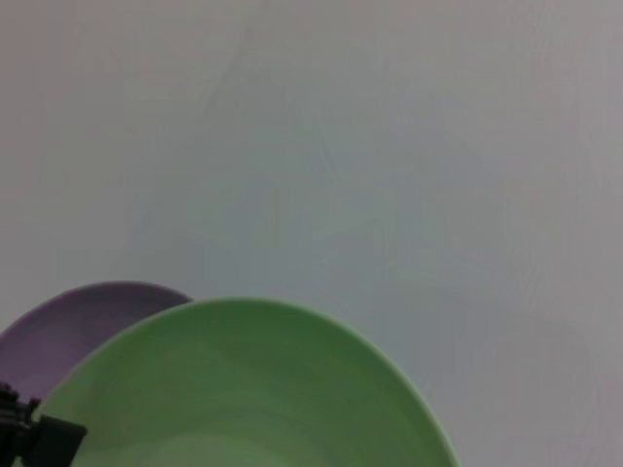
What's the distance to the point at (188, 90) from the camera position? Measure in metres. About 0.646 metres.
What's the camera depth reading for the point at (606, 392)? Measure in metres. About 0.529 metres.
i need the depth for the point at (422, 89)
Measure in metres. About 0.622 metres.
